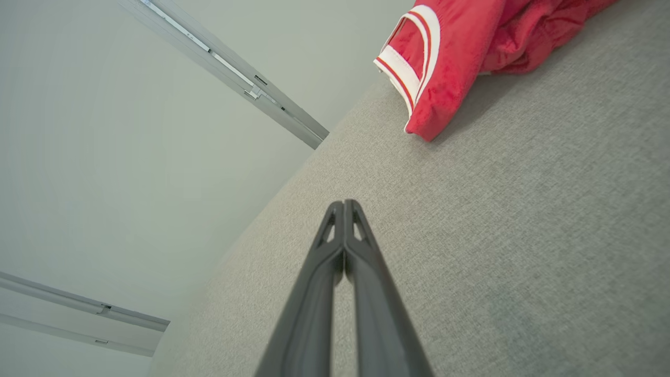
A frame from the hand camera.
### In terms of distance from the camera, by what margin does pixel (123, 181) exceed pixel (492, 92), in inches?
21 inches

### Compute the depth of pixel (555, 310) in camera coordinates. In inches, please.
5 inches

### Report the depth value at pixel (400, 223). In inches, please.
8 inches

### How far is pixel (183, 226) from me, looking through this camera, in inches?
33 inches

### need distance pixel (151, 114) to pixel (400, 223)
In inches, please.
29 inches

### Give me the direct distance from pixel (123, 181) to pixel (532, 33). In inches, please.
37 inches

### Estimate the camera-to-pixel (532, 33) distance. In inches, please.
7 inches

